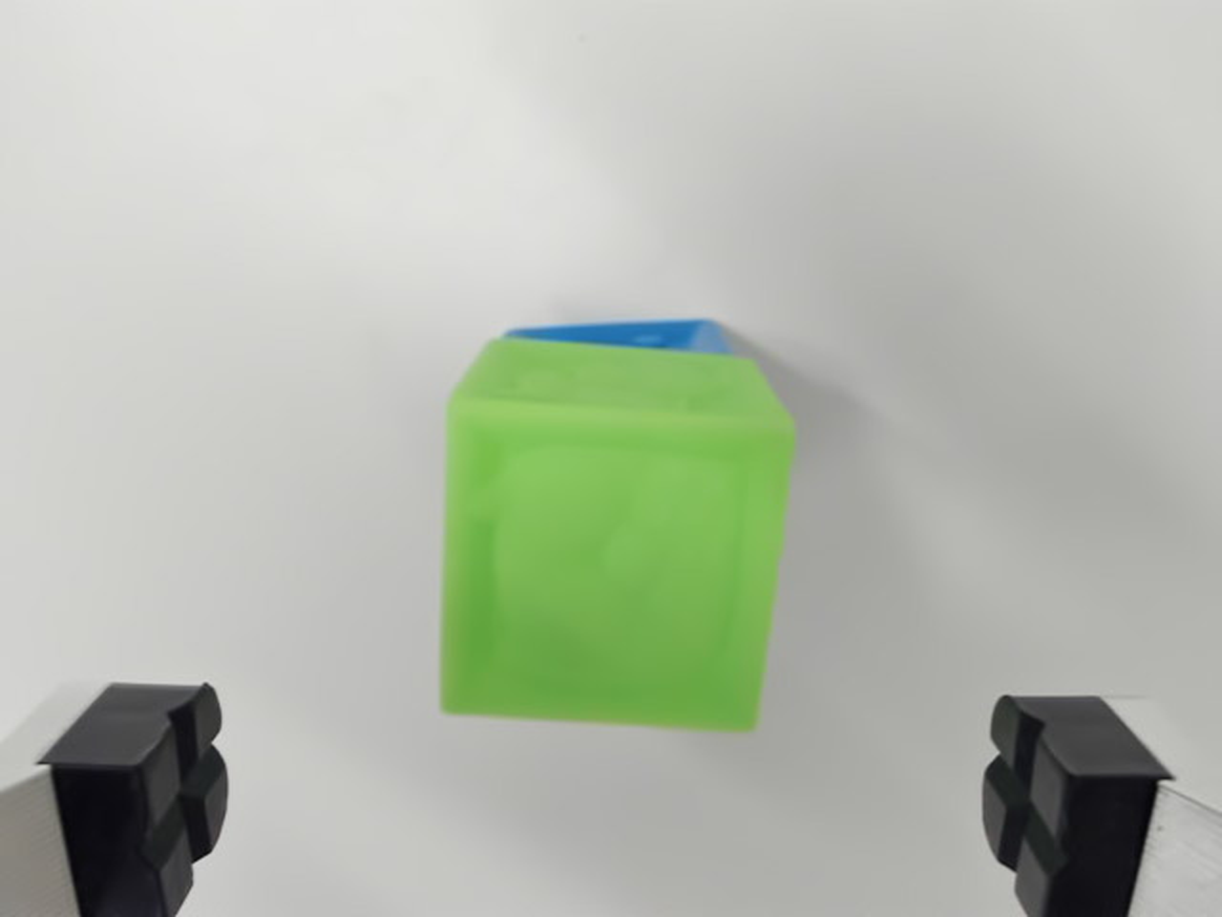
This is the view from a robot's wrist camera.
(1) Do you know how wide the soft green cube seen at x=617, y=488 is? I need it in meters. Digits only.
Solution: 0.054
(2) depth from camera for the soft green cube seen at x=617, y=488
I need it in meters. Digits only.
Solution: 0.154
